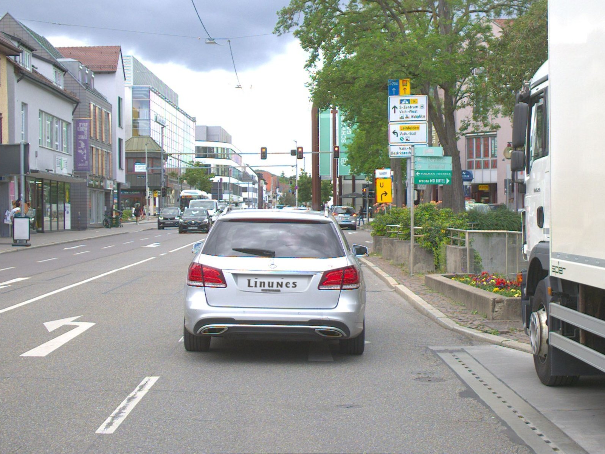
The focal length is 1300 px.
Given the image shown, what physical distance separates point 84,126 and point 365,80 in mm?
31184

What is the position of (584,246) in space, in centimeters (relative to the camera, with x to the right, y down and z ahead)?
(196, 14, 900)

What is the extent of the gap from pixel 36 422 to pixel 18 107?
178ft

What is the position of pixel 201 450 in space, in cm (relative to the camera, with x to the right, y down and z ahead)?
(-63, 138, 807)

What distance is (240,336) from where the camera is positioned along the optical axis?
1191 centimetres

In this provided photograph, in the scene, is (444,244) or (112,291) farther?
(444,244)

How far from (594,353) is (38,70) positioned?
57270 mm

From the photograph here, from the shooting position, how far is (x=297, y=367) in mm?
12223

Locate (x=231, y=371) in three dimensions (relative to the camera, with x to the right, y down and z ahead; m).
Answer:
(-0.65, 1.32, 11.96)

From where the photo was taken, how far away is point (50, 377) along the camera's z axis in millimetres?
11135

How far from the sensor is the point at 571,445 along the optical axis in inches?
332

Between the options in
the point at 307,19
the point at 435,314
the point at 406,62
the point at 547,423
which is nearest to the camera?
the point at 547,423

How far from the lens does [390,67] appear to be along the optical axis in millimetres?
49138

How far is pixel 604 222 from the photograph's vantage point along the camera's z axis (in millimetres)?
8406

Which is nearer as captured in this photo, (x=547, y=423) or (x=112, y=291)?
(x=547, y=423)

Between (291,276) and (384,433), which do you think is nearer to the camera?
(384,433)

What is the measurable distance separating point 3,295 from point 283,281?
1078 cm

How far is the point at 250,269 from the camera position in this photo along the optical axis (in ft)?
39.2

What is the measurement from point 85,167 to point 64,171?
22.2ft

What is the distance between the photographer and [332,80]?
170ft

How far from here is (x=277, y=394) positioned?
10.5 m

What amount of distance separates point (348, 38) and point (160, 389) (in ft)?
156

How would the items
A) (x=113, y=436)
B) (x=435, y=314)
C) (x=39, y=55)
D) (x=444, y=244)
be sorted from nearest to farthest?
(x=113, y=436)
(x=435, y=314)
(x=444, y=244)
(x=39, y=55)
